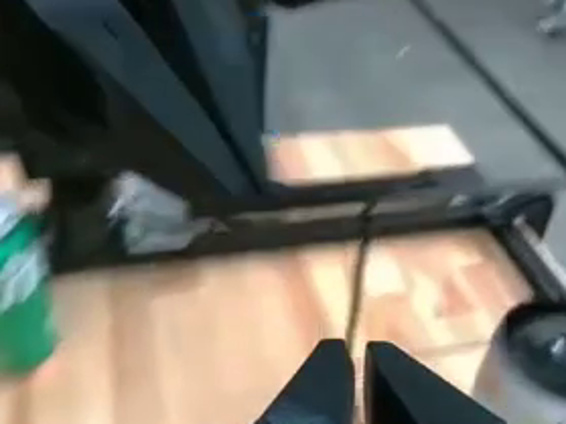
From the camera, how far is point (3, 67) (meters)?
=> Approximately 0.149 m.
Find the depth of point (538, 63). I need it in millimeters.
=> 2838 mm or so.
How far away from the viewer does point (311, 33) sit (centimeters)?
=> Approximately 297.2 cm.
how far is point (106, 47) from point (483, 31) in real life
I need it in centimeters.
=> My estimate is 323.1 cm.
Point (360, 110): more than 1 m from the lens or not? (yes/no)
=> Yes
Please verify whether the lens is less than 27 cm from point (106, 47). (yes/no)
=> Yes
